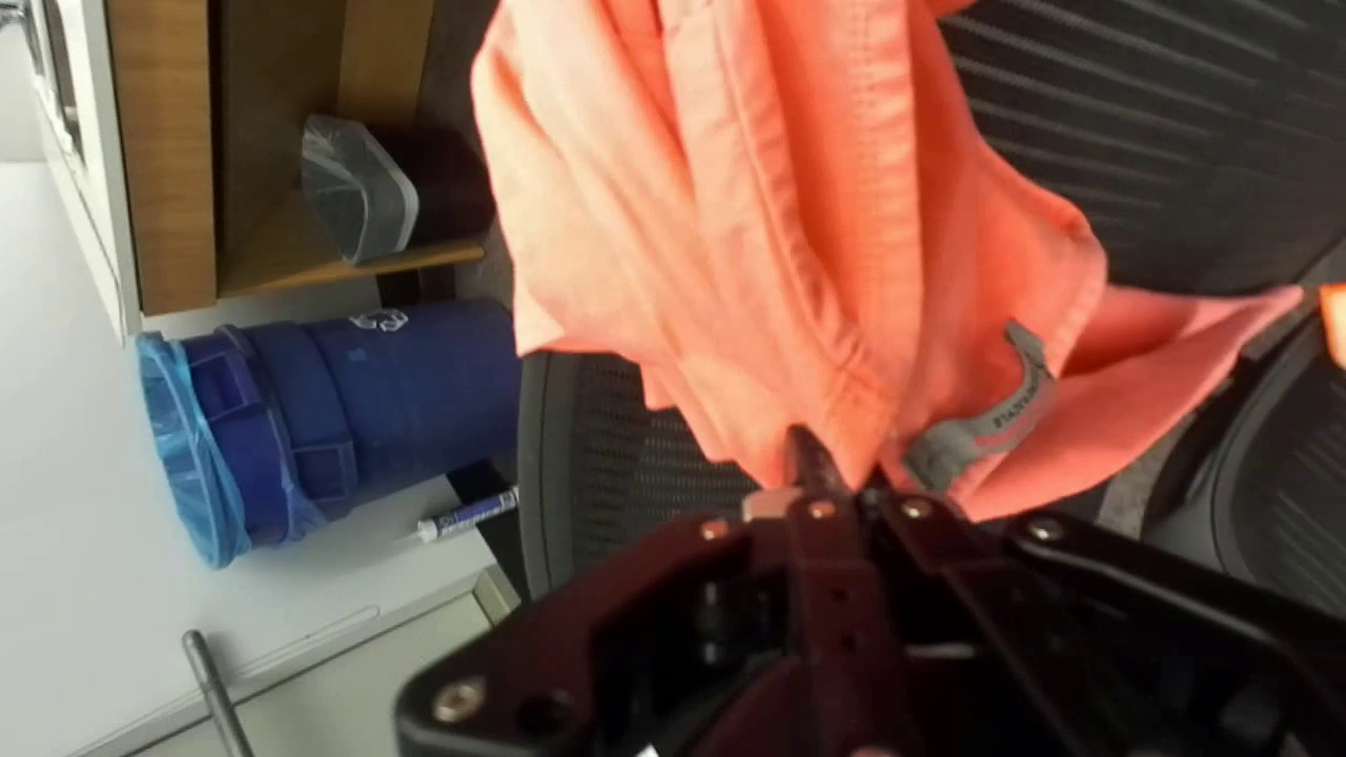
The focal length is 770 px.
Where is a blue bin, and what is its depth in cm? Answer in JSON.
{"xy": [310, 416], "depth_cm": 166.5}
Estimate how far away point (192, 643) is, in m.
1.841
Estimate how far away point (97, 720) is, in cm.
173.4
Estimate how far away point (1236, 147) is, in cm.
28.9
